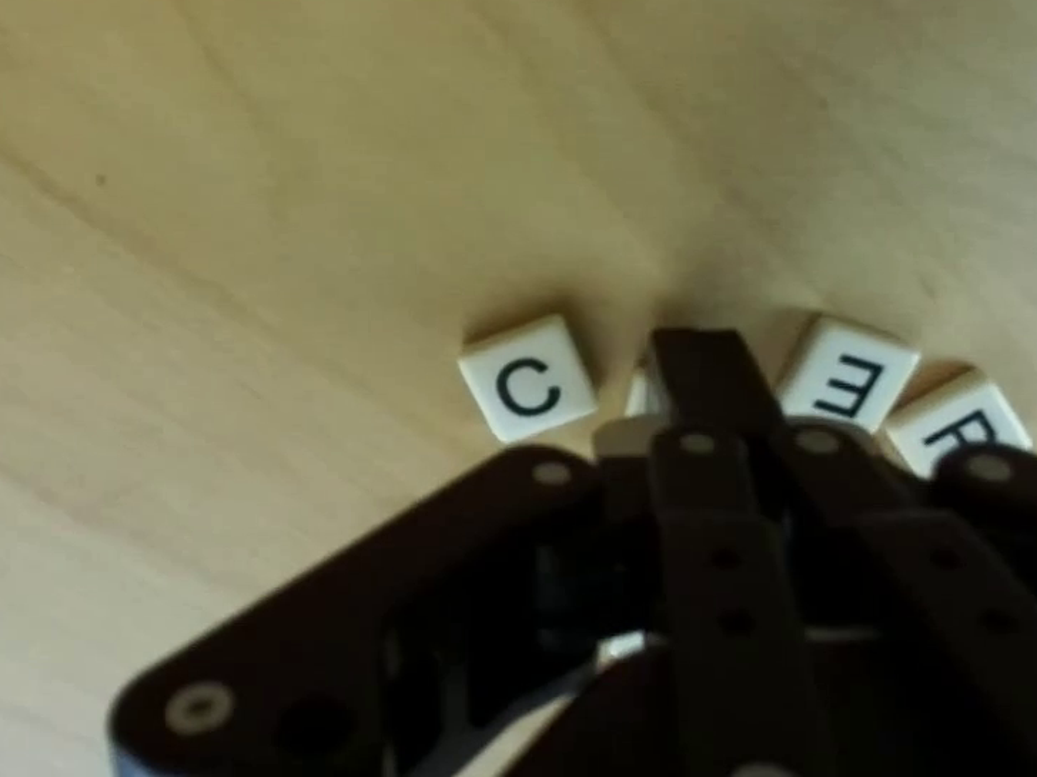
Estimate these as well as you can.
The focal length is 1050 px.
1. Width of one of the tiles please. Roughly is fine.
roughly 19 mm
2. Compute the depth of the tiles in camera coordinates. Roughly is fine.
roughly 172 mm
